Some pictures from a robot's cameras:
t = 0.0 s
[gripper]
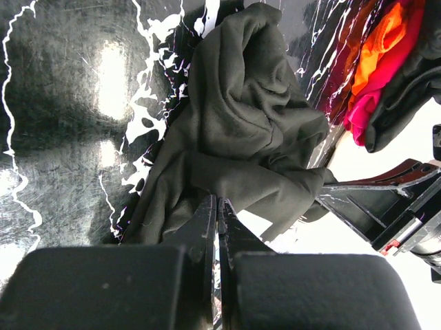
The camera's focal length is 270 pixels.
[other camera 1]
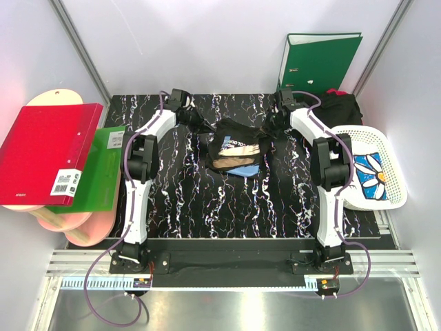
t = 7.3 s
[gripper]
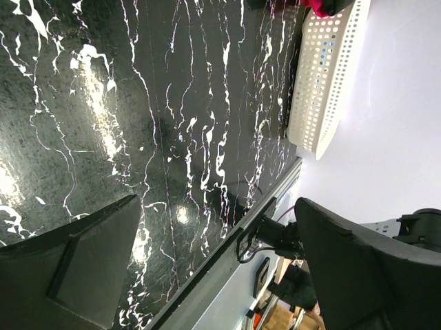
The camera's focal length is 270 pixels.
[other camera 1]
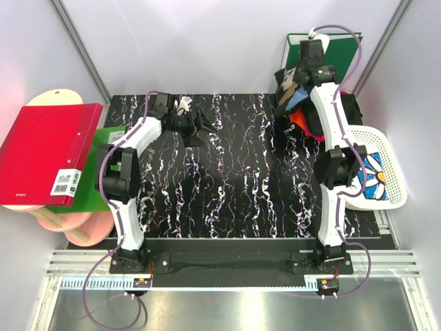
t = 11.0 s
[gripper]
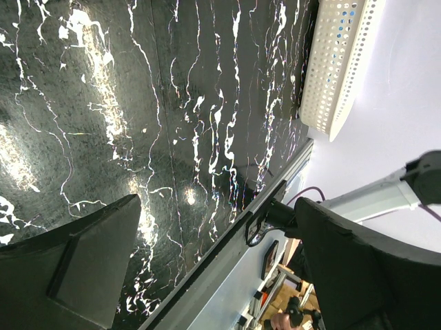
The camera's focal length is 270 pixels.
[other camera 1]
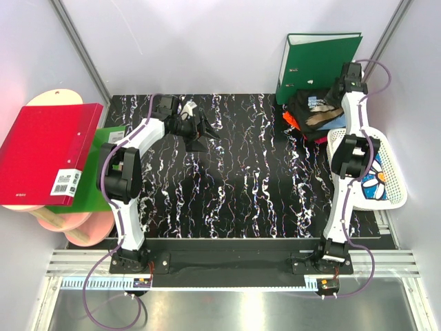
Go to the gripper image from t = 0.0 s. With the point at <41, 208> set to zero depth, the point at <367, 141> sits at 32.6 cm.
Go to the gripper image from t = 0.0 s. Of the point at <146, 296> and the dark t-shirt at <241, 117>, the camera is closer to the point at <146, 296>.
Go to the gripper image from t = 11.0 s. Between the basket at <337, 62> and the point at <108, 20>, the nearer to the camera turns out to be the point at <108, 20>.
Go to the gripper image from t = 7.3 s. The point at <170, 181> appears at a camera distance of 33.7 cm.
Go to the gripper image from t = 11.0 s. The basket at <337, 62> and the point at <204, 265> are 44.6 cm apart.
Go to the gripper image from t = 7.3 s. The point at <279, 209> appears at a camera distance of 84.8 cm.
